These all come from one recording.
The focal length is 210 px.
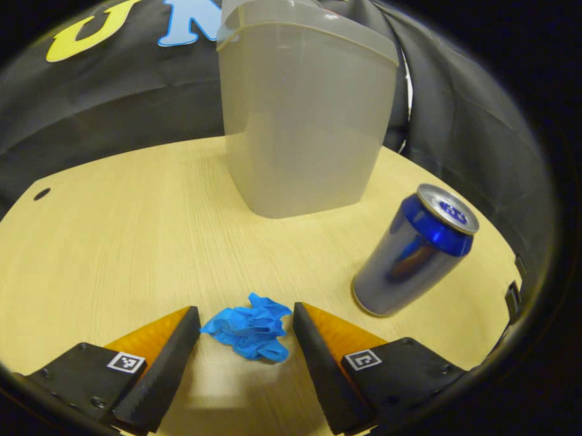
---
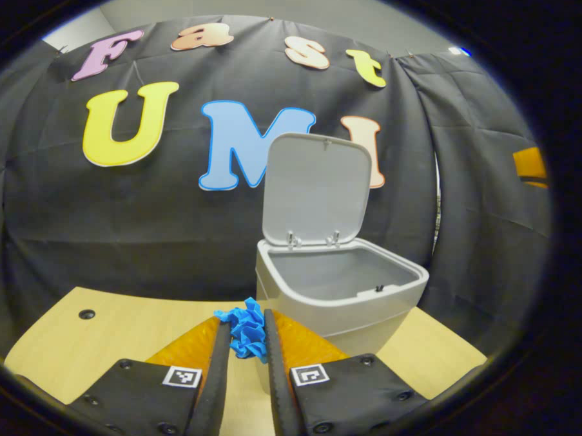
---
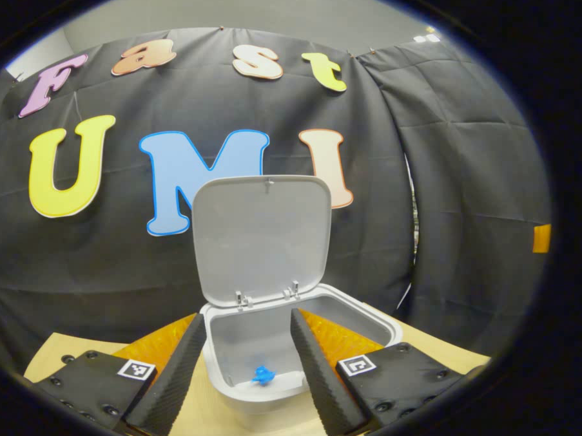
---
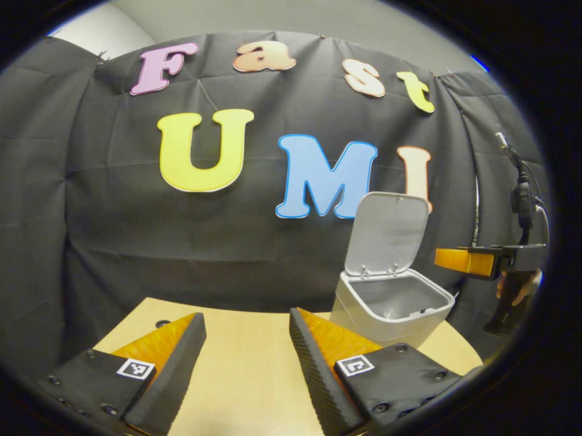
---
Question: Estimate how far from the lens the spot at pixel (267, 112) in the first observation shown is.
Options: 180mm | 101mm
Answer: 180mm

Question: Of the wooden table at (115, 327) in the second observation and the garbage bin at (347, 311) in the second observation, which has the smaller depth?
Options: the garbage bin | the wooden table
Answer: the garbage bin

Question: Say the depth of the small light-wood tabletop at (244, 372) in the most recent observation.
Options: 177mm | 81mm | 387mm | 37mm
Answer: 387mm

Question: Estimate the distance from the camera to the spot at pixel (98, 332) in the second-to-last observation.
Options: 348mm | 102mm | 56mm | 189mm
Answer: 348mm

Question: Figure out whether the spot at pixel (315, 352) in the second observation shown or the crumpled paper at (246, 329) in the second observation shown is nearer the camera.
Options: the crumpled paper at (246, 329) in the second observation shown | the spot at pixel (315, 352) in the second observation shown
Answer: the spot at pixel (315, 352) in the second observation shown

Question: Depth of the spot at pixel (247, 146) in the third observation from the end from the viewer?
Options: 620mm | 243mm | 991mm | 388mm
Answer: 620mm

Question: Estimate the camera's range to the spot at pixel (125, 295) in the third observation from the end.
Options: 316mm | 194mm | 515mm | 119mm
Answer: 515mm

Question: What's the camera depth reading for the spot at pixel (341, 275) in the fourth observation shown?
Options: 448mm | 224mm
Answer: 448mm

